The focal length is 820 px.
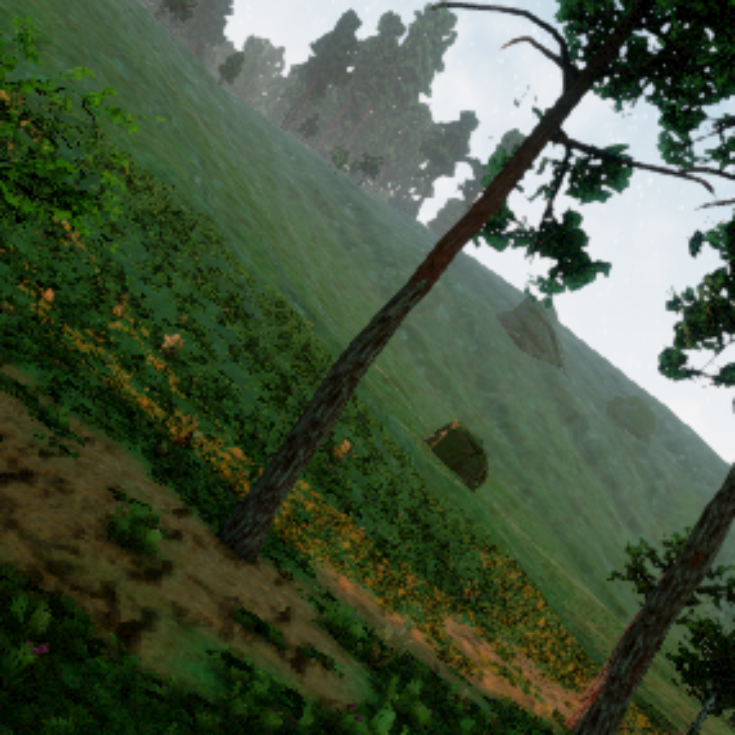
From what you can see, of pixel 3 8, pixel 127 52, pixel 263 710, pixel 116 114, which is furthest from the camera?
pixel 127 52

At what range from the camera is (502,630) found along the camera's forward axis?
92.5ft

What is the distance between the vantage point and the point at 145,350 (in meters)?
22.5

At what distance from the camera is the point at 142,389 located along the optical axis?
798 inches

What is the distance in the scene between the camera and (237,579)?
1258cm

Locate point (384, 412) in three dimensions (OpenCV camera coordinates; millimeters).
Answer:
(804, 2362, 41658)

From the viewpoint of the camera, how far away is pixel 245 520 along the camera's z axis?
14698 millimetres

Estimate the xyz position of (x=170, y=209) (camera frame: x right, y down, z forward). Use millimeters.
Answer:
(-8509, -6740, 35496)

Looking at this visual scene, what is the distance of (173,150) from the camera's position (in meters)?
47.1

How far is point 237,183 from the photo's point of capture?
5971cm

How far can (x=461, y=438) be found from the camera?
148 feet

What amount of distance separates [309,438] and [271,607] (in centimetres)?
363

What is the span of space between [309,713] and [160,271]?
22.7 m

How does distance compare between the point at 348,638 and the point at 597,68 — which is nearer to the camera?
the point at 348,638

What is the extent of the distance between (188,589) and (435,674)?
757 cm

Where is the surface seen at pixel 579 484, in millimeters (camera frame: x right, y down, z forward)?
(20269, 11381, 78970)

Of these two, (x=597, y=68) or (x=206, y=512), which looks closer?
(x=206, y=512)

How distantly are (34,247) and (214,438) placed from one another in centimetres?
736

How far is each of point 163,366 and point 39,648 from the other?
676 inches

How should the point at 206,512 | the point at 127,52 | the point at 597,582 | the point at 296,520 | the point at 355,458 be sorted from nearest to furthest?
the point at 206,512 → the point at 296,520 → the point at 355,458 → the point at 127,52 → the point at 597,582

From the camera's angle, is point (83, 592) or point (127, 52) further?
point (127, 52)

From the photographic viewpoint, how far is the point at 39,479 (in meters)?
10.5

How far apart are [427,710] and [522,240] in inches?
412
